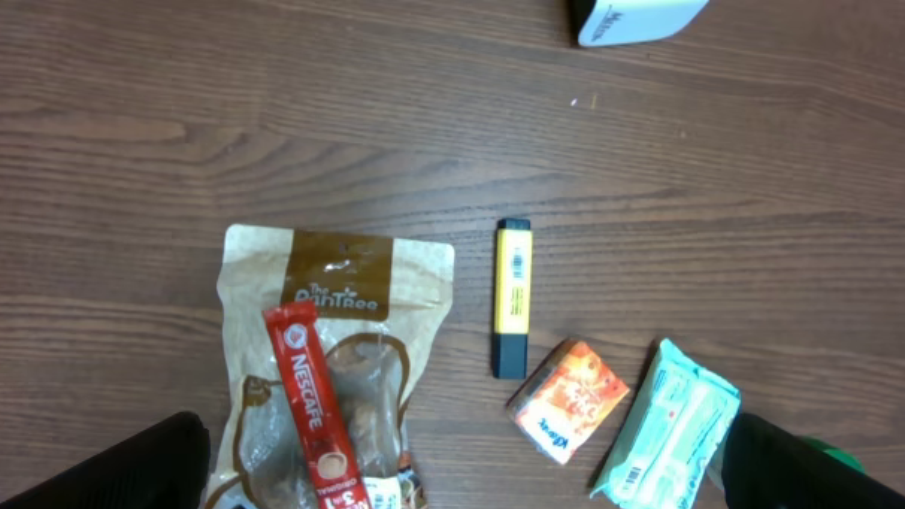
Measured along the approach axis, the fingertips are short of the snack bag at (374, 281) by nine inches.
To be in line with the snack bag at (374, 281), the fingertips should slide two inches left.
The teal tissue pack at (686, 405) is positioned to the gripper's right.
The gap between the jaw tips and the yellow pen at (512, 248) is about ten inches.
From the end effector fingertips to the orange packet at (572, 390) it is eleven inches.
